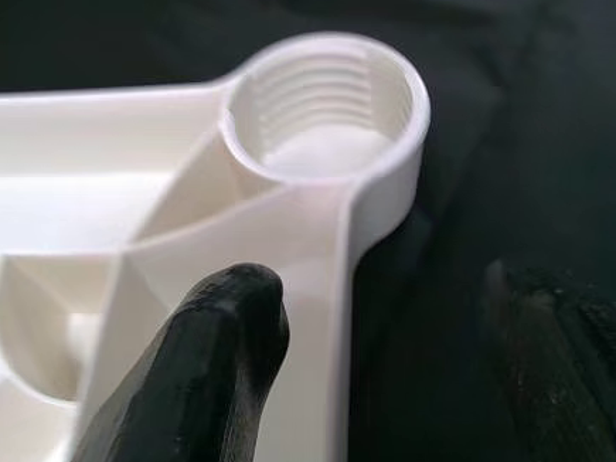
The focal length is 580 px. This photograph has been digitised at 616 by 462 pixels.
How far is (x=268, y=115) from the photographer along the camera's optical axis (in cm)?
18.3

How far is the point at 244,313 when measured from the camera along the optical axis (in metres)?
0.078

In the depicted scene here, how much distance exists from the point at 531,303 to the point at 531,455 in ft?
0.070

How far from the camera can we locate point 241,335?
74 mm

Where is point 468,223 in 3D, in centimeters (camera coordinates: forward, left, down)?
(17.7, -5.0, -0.2)

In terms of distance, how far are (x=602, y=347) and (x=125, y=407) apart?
56 millimetres

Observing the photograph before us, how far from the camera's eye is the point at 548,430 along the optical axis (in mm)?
72

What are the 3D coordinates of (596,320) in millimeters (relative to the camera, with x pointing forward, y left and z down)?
(70, -36, 11)

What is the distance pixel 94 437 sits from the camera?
0.065 meters

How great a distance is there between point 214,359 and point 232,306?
0.011m

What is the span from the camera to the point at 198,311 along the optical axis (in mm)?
79

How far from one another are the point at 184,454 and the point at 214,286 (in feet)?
0.113

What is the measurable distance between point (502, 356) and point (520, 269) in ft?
0.047

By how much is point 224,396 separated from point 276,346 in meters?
0.031

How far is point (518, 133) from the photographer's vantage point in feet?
0.655

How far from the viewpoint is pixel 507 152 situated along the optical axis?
19.5cm

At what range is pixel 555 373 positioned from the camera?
0.071 metres

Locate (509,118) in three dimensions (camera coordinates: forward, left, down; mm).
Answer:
(205, -72, -40)
